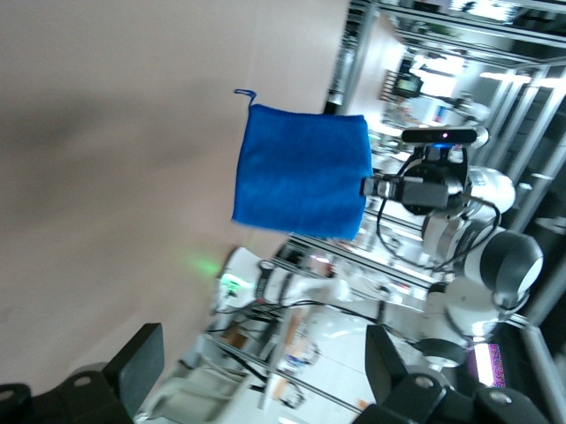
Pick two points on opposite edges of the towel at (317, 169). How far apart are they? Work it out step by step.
Physical size: about 16.0 cm
Edge pixels: (239, 156), (364, 178)
Size in the image = sqrt((364 - 239)^2 + (178 - 156)^2) = 127 px
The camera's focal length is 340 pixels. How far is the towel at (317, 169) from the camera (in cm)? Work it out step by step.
Distance from the camera = focal length * physical size / size in the image = 340 * 16.0 / 127 = 42.8 cm
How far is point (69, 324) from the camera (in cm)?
53.5
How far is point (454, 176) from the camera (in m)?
0.451
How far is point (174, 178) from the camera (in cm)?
66.5
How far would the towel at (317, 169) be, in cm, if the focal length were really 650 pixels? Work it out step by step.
Distance from the camera = focal length * physical size / size in the image = 650 * 16.0 / 127 = 81.9 cm
